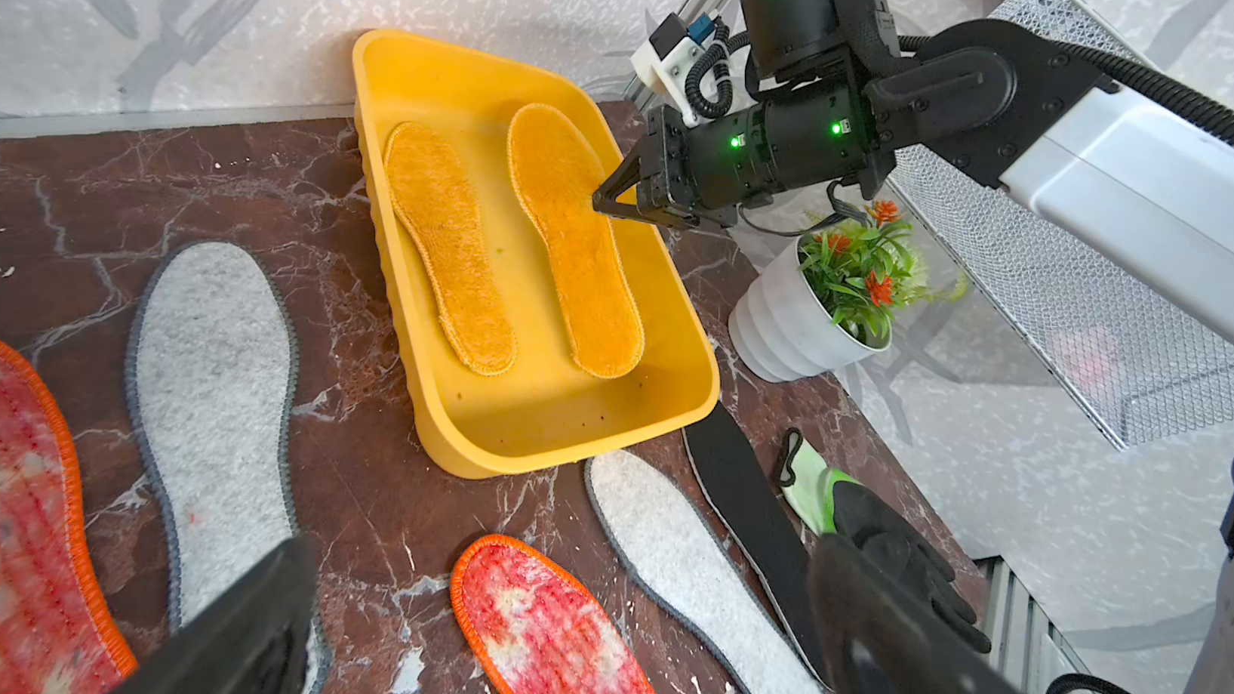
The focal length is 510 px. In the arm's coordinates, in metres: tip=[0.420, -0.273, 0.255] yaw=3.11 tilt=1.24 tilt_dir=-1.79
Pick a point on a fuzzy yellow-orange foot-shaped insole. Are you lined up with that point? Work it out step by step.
Fuzzy yellow-orange foot-shaped insole: pixel (556, 171)
Where the gripper would land if lowered vertically: (334, 677)
Offset right in the image ≈ 0.083 m
Offset up in the image ≈ 0.347 m
Image right, in the arm's axes = (cos(yaw), sin(yaw)) = (cos(3.11), sin(3.11)) = (-1.000, 0.032)
Image up, in the arm's axes = (-sin(yaw), cos(yaw)) = (-0.032, -1.000)
Move = offset right × image right + offset up × image up = 0.083 × (-1.000, 0.032) + 0.347 × (-0.032, -1.000) = (-0.094, -0.344) m
Target = tip + move = (0.420, -0.273) + (-0.094, -0.344) = (0.326, -0.617) m
Length of the move = √((-0.094)² + (-0.344)²) = 0.357 m
Lined up (within 0.02 m)? 0.357 ≥ 0.02, so no
